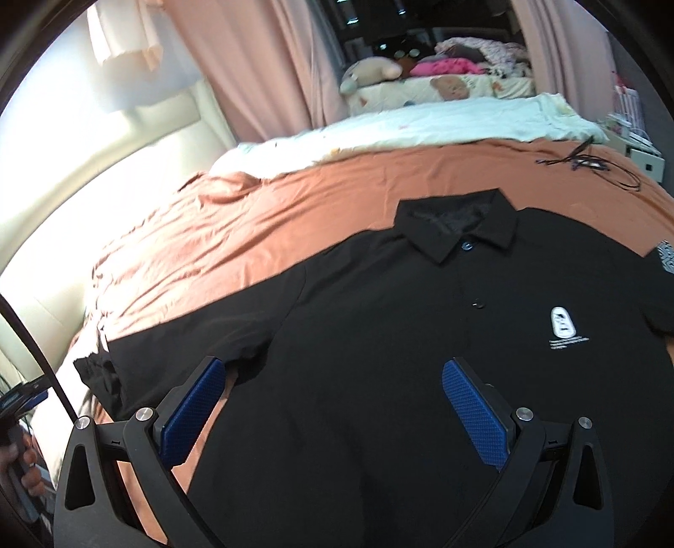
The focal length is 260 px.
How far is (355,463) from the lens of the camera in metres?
0.186

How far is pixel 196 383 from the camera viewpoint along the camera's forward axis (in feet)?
0.271

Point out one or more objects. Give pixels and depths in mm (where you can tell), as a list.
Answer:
- black shirt (378,337)
- pale sheet (421,122): 818 mm
- collar (457,228)
- white logo (563,322)

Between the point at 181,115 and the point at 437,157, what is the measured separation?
147.4 centimetres

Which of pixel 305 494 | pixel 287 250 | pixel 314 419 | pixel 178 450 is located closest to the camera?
pixel 178 450

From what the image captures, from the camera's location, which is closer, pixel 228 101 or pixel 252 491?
pixel 252 491

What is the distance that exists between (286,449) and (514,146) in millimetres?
861

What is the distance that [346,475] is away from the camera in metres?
0.178

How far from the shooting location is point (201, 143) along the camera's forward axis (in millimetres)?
1275

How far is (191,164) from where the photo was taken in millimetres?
1214

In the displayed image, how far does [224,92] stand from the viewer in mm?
1188

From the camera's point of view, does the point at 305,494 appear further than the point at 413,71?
No

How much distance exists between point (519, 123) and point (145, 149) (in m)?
1.652

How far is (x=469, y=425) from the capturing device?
78 millimetres

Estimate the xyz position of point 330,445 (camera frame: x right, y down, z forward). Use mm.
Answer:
(-5, 145, 206)

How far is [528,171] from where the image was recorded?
0.437 meters

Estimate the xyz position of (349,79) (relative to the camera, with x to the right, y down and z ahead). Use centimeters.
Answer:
(7.3, -115.8, 114.7)

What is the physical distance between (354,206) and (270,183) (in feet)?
1.588
